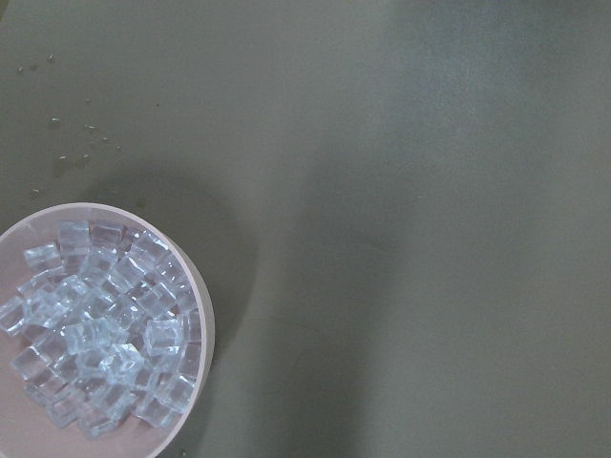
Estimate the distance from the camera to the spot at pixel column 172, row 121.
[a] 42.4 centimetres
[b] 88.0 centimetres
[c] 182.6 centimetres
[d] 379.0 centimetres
[a]
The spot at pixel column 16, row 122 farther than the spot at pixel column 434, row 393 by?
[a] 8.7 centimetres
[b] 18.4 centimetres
[a]
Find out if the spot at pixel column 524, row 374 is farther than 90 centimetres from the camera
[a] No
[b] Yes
[a]
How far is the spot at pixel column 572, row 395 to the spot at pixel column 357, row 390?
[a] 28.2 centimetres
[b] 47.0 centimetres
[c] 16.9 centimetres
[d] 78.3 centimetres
[c]
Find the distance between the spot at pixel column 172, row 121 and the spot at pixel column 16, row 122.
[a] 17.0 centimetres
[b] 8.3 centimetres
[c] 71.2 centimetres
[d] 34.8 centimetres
[a]
